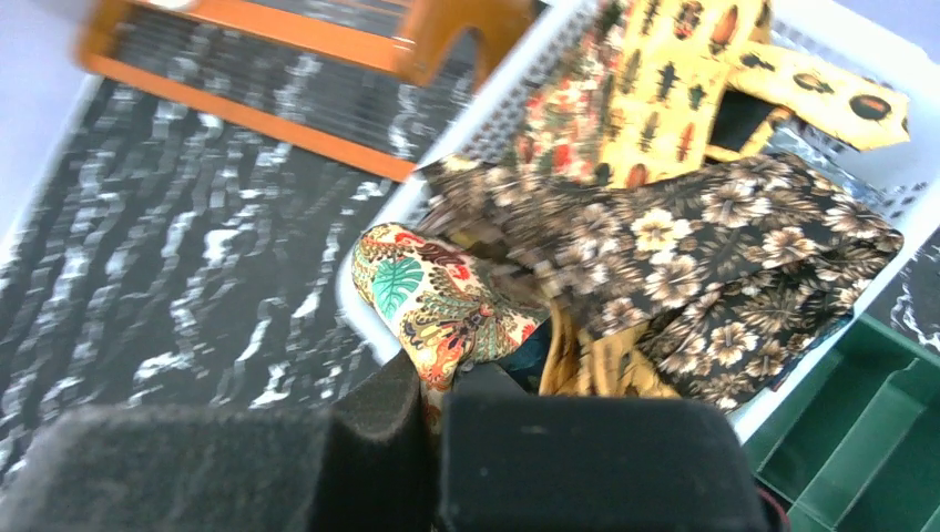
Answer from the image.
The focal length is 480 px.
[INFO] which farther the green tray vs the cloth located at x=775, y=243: the green tray
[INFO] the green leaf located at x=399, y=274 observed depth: 5 inches
